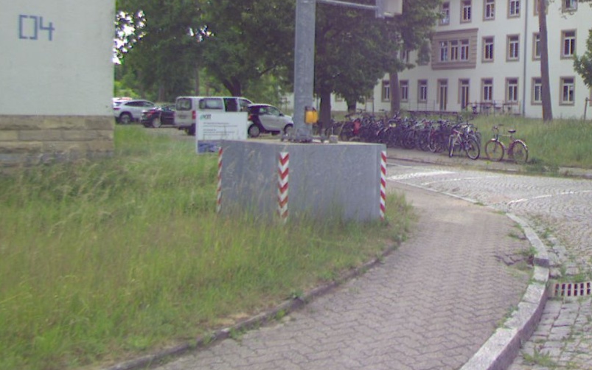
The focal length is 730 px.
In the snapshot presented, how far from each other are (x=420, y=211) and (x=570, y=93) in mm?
48216

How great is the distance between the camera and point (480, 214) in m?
10.1

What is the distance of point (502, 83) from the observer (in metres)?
59.6

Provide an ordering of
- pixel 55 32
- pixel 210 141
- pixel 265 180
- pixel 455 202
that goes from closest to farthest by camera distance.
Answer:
pixel 265 180 < pixel 455 202 < pixel 55 32 < pixel 210 141

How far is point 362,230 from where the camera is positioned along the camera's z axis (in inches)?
309

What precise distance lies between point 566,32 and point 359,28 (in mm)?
28815

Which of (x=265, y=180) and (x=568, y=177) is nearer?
(x=265, y=180)

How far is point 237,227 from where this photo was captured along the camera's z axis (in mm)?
6336

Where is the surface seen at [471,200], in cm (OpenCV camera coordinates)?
(296, 28, 1212)

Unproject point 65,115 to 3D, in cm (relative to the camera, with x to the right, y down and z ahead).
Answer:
(-473, -144, 1625)

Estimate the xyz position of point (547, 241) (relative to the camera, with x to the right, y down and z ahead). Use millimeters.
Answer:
(3125, 696, 8823)

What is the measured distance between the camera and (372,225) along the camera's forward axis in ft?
26.8

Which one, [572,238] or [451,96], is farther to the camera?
[451,96]

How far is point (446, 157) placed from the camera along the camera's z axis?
21.9 m

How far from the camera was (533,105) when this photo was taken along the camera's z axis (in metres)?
56.7

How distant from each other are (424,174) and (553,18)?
43.2 meters

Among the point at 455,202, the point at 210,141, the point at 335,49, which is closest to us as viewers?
the point at 455,202

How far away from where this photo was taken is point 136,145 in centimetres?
1963

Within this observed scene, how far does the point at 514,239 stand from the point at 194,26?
43100 millimetres

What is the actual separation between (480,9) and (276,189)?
57.9 m

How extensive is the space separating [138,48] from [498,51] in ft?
94.3

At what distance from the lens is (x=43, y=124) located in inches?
632

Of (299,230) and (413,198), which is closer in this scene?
(299,230)
